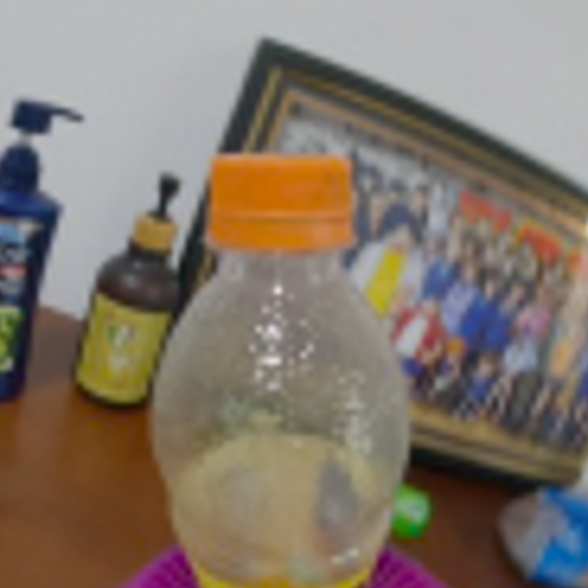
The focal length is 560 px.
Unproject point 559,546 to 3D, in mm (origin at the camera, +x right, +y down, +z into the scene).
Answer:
(255, 237, 450)

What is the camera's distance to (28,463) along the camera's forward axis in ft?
1.23

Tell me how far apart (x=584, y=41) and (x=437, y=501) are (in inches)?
21.87

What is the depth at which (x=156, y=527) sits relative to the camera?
0.37 m

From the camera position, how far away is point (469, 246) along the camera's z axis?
22.27 inches

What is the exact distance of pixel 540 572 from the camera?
17.51 inches

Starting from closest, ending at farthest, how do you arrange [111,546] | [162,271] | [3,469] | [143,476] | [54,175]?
[111,546], [3,469], [143,476], [162,271], [54,175]

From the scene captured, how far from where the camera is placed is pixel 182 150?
22.68 inches

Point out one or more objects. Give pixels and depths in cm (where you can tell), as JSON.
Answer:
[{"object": "dark pump bottle", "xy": [3, 258], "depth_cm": 37.0}, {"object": "orange cap", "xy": [271, 201]}, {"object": "small yellowish bottle", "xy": [137, 303], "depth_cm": 44.5}]

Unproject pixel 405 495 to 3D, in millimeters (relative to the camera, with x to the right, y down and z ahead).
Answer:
(104, 185, 487)

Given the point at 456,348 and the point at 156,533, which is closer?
the point at 156,533

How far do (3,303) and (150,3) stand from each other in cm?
35.3

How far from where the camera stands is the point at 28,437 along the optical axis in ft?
1.32

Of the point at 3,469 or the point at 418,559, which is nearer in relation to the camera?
the point at 3,469

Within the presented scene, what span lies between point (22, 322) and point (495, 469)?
1.710ft

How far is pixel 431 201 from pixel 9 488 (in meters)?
0.46

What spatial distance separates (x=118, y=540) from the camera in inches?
13.50

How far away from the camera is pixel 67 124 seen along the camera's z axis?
21.97 inches
